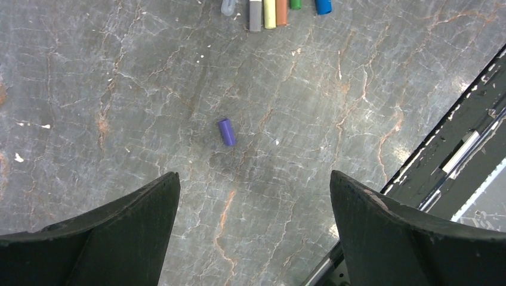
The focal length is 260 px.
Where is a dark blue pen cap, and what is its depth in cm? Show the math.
Location: (225, 124)
Edges: (223, 119), (230, 145)
Size in the image = √((230 − 223)² + (145 − 119)²) = 27 px
Actual size ≈ 3.2 cm
Depth = focal length × actual size ÷ size in the image = 260 × 3.2 ÷ 27 = 30.8 cm
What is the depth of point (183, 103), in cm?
29.2
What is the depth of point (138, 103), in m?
0.285
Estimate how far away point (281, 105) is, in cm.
30.9
